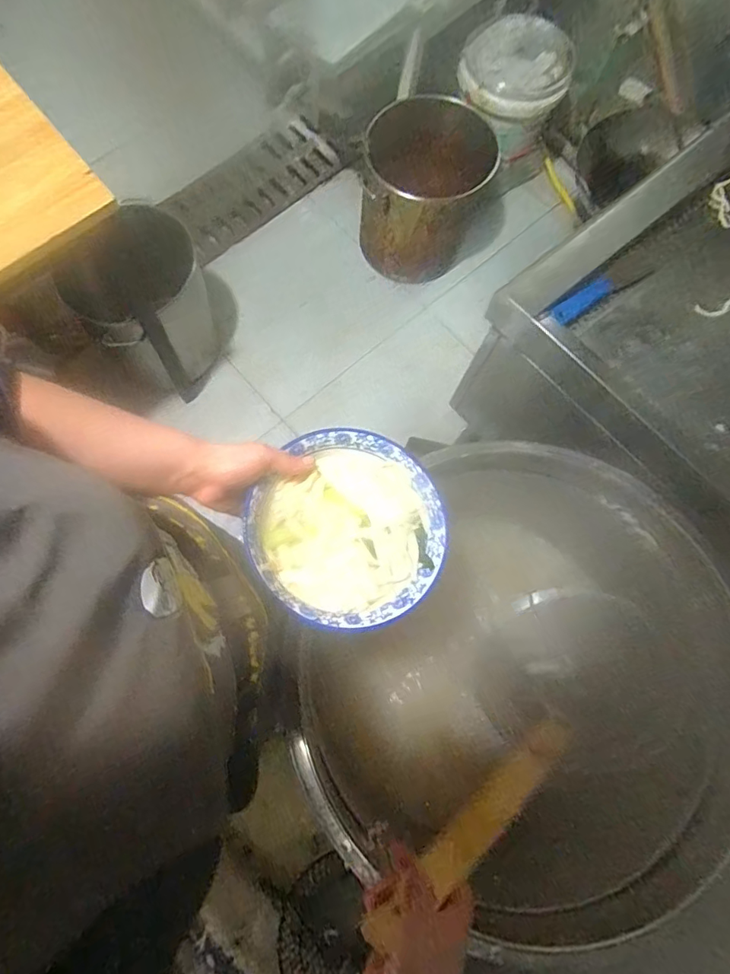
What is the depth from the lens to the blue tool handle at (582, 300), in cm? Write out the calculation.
Edges: (554, 321), (613, 281)
Actual size parallel to the image plane ≈ 10.7 cm
Apparent size = sqrt((613 - 554)^2 + (321 - 281)^2) = 71 px
Focal length ≈ 500 px
Depth = focal length * actual size / apparent size = 500 * 10.7 / 71 = 75.4 cm
